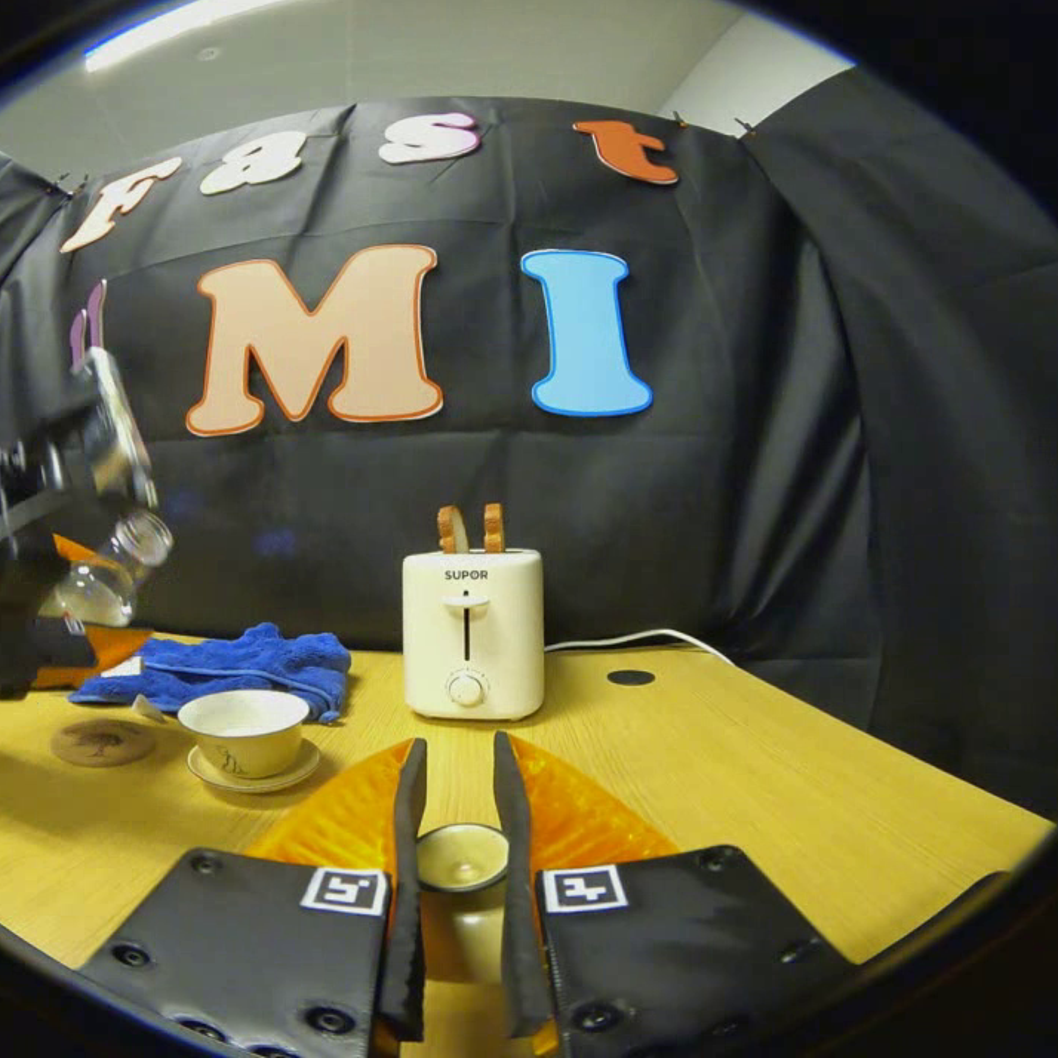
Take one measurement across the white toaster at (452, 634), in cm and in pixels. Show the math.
Physical size ≈ 12.4 cm
Edges: (403, 634), (543, 634)
Size in the image = 543 − 403 = 140 px
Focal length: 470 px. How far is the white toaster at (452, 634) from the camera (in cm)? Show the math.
Distance from the camera = focal length × physical size / size in the image = 470 × 12.4 / 140 = 41.6 cm
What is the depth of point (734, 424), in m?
0.570
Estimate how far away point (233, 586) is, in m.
0.662
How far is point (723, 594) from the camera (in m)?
0.595
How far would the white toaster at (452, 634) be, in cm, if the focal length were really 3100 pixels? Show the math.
Distance from the camera = focal length × physical size / size in the image = 3100 × 12.4 / 140 = 274.6 cm
